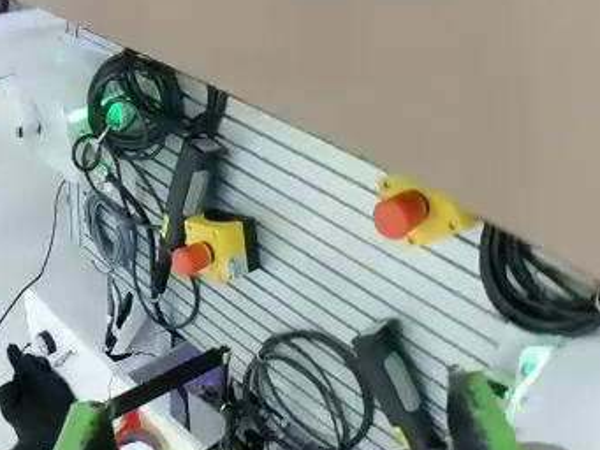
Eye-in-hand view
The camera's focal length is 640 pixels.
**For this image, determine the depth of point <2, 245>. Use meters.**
2.076

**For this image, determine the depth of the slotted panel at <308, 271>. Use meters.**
0.785

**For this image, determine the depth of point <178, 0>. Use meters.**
0.567

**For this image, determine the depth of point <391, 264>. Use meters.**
0.691

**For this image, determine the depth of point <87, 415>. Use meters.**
0.132

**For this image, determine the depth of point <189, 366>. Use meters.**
0.733

